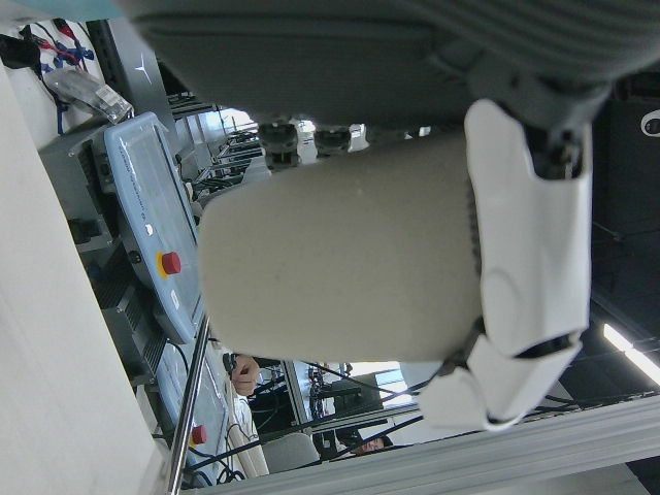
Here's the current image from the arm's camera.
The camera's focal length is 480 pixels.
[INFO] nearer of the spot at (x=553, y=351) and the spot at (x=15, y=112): the spot at (x=553, y=351)
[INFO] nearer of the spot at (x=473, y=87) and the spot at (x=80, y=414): the spot at (x=473, y=87)
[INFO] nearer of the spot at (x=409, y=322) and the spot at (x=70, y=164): the spot at (x=409, y=322)
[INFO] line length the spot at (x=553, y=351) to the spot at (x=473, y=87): 0.048 meters
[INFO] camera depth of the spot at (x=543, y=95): 0.068 meters
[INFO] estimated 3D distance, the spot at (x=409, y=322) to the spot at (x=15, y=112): 0.420 meters
